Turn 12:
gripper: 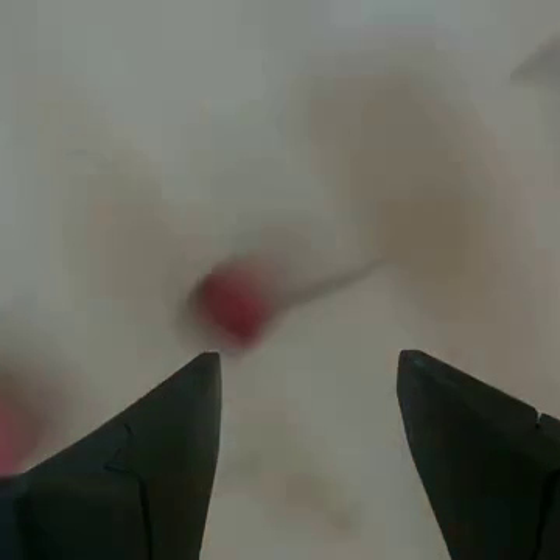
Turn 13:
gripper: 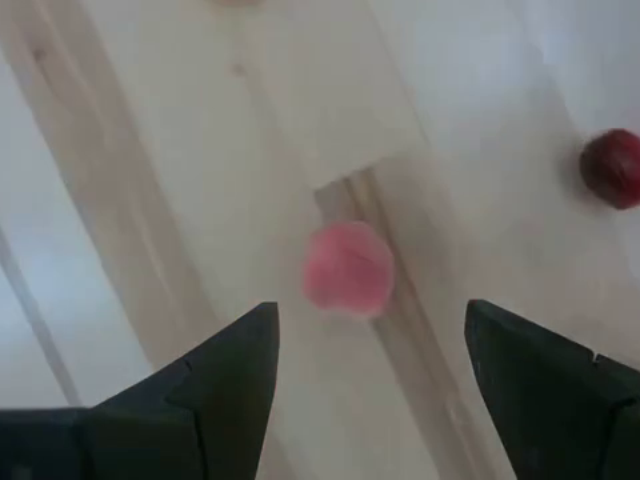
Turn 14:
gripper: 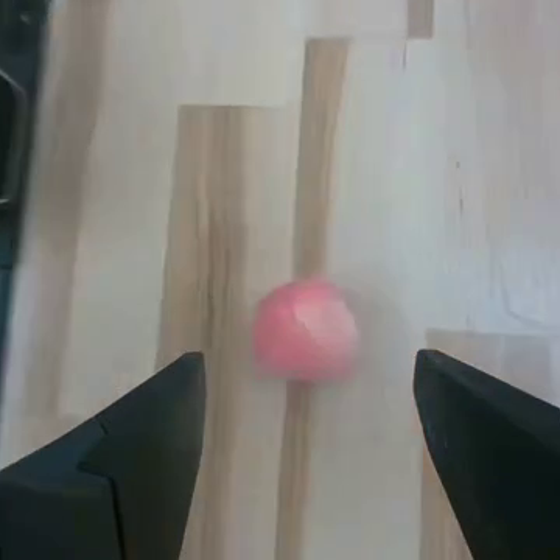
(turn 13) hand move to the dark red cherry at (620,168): right by 0.071 m, up by 0.032 m, forward by 0.026 m
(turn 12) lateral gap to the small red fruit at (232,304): left by 0.019 m
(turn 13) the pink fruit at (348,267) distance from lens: 0.135 m
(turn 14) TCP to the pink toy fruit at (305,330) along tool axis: 0.029 m
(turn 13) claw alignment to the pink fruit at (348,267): left by 0.005 m, up by 0.001 m
